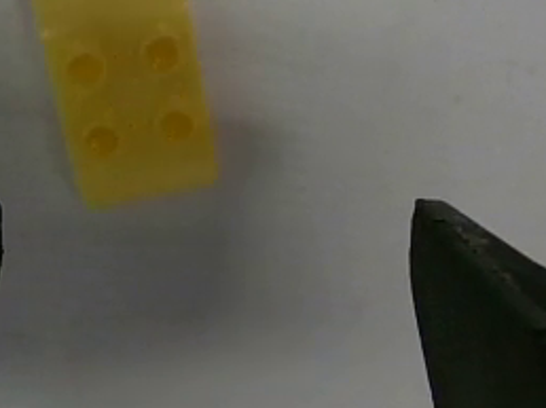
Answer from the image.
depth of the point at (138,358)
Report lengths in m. I'd say 0.22 meters.
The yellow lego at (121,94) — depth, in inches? Roughly 7 inches from the viewpoint.
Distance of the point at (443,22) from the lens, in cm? It's 21 centimeters away.
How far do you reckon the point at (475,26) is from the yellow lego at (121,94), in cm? Close to 9 centimeters.
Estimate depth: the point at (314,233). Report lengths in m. Approximately 0.22 meters.
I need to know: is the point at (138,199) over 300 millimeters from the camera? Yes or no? No
